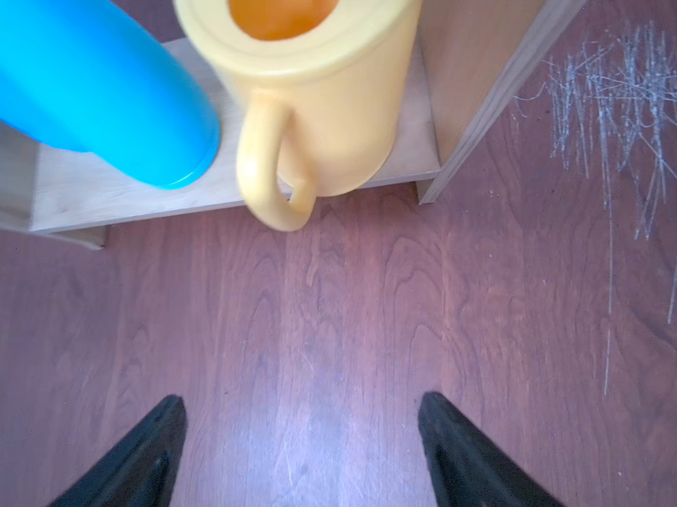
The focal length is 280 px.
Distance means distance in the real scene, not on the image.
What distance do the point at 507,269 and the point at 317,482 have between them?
0.796 feet

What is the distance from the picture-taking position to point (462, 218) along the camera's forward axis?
0.916 feet

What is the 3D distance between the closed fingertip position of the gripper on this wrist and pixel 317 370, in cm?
18.0

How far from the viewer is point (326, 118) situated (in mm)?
117

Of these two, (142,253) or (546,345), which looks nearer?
(546,345)

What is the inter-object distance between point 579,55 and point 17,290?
64.3 centimetres

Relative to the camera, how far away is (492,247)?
274 mm

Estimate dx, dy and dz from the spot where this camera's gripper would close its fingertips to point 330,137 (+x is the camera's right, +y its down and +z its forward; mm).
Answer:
(7, -99, 35)

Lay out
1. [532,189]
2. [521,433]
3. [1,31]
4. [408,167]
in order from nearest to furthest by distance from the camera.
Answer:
1. [1,31]
2. [408,167]
3. [521,433]
4. [532,189]

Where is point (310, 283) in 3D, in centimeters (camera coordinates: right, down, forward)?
(-3.0, 2.8, 28.0)

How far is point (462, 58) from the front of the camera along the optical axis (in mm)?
146

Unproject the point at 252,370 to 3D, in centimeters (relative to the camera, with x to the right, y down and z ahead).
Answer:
(-8.6, 10.6, 27.0)

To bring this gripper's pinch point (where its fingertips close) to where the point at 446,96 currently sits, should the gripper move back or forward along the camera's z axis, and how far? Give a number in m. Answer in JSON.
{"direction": "forward", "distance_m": 0.080}

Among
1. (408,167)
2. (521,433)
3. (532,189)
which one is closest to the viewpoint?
(408,167)

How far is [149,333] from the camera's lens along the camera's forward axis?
11.04 inches

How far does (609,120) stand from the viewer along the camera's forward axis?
11.06 inches

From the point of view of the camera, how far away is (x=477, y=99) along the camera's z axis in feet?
0.463

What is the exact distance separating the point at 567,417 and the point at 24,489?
0.525 m

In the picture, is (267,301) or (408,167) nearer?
(408,167)

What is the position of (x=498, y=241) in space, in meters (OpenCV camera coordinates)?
(0.140, -0.011, 0.274)

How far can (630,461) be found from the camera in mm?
246

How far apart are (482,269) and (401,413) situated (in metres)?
0.139

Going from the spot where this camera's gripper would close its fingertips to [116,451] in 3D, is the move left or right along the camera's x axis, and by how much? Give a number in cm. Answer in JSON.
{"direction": "left", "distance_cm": 4.4}

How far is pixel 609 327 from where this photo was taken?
0.260 metres

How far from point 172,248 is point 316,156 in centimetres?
23.0

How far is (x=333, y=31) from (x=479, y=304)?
9.52 inches
